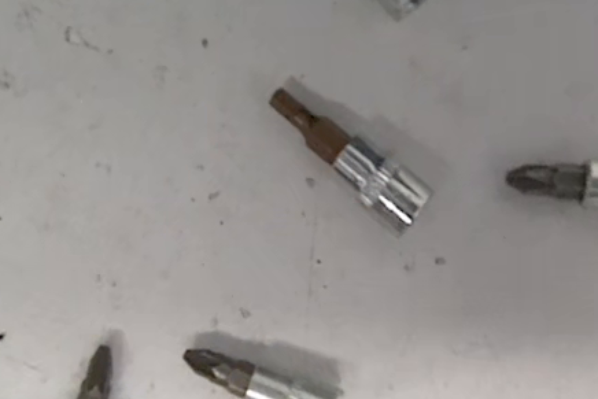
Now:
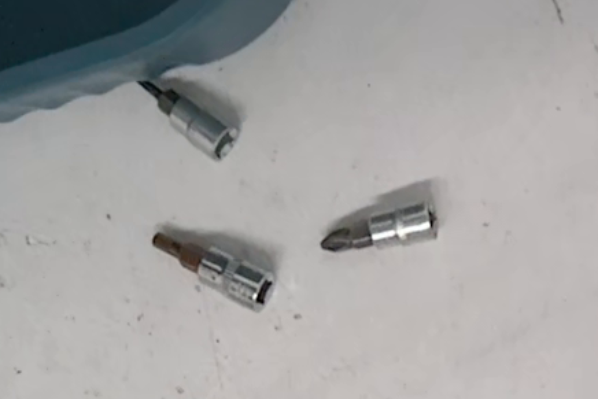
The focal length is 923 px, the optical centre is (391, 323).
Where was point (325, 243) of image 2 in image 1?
[513, 176]
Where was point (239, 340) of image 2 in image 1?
[349, 269]
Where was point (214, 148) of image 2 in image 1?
[401, 2]
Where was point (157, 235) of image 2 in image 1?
[278, 91]
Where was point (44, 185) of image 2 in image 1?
out of view
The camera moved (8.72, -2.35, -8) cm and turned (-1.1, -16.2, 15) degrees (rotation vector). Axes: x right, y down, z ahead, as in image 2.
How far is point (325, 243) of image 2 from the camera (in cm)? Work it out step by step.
Match in image 1: (513, 176)
Lens distortion: small, but non-square pixels can throw off triangulation
Estimated depth ≈ 25.7 cm
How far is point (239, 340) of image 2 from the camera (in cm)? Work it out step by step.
Match in image 1: (349, 269)
Lens distortion: small
Corrected for the turn = (349, 269) rotated by (1.1, 16.2, -15) degrees = (596, 228)
Disparity in x = 596 − 239 = 357 px
Pixels from centre = 596 − 391 = 205 px
Depth = (focal length × move right − pixels from centre × move ahead) ÷ disparity = (923 × 8.72 − 205 × (-8)) ÷ 357 = (8048.56 − (-1640)) ÷ 357 = 9688.56 ÷ 357 = 27.1 cm
